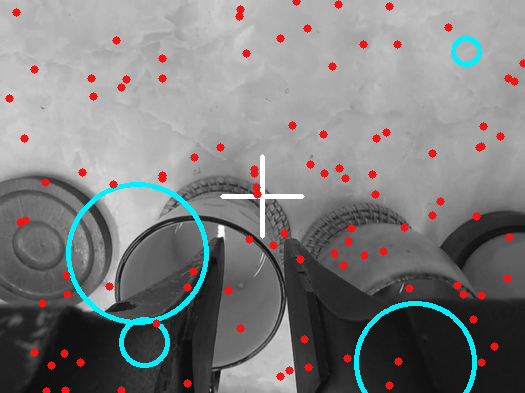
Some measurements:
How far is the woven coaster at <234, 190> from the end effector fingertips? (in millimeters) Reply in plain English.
roughly 99 mm
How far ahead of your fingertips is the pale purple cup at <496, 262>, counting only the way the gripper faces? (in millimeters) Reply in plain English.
Roughly 29 mm ahead of the tips.
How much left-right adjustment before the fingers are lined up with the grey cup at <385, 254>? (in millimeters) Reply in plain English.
It comes to 72 mm right.
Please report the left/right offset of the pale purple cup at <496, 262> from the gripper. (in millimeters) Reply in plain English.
It's 169 mm right.
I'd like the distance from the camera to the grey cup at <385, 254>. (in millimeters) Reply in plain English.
177 mm.
